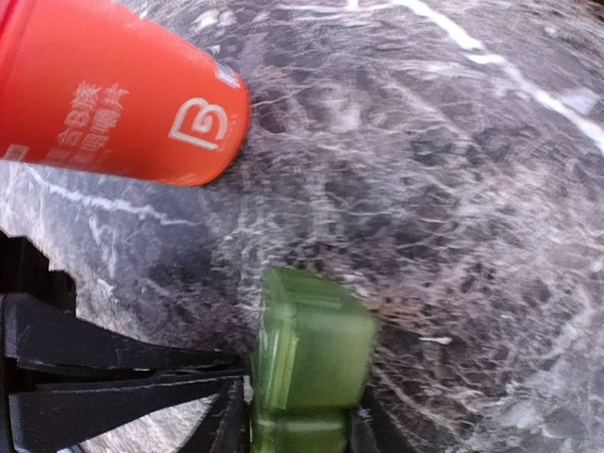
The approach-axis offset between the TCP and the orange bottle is 0.9 cm.
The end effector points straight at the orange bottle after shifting 4.5 cm to the left and 8.8 cm up.
